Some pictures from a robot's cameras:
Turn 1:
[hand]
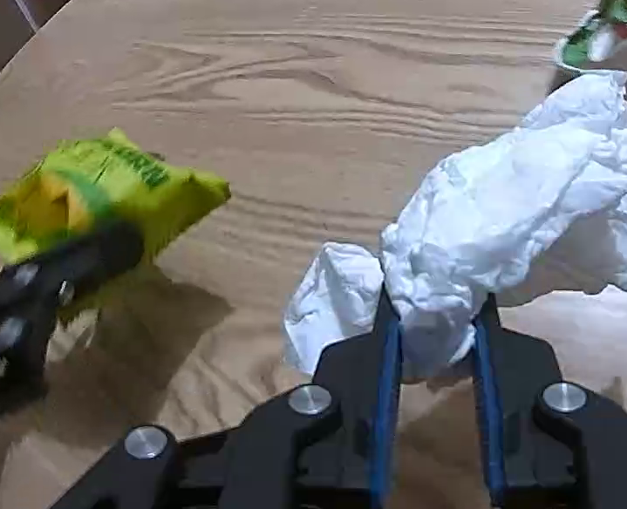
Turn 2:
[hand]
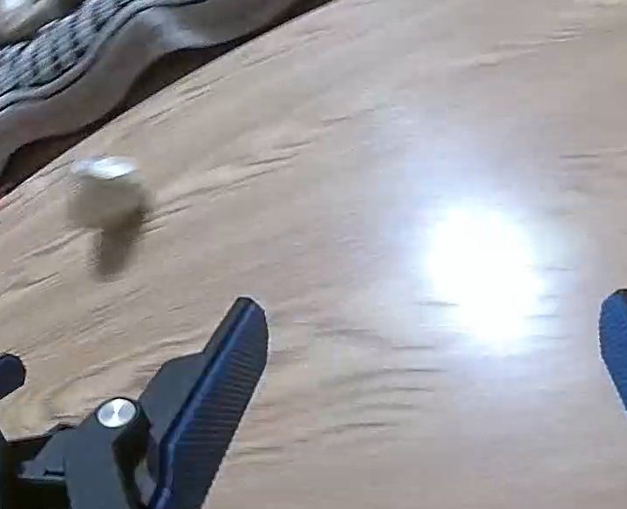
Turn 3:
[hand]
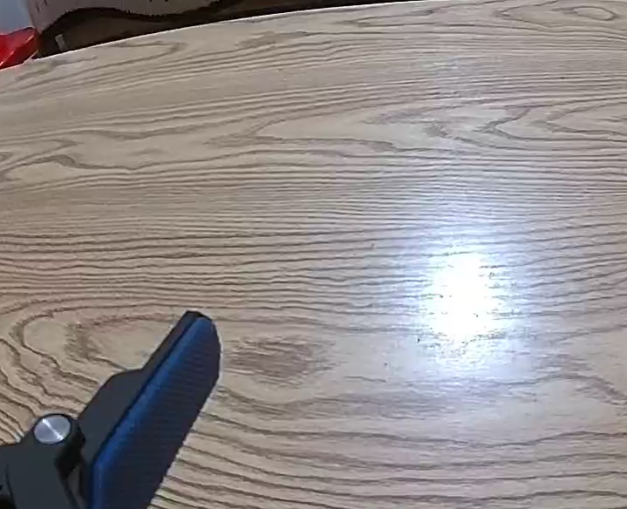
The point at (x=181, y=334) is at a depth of 112 millimetres.
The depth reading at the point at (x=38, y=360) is 287 millimetres.
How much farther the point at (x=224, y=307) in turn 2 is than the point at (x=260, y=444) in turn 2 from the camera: 69 millimetres.
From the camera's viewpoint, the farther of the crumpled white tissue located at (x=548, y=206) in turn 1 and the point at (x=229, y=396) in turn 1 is the point at (x=229, y=396) in turn 1.
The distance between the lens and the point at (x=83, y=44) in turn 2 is 962 millimetres.
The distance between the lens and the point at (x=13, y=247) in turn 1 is 173 millimetres.
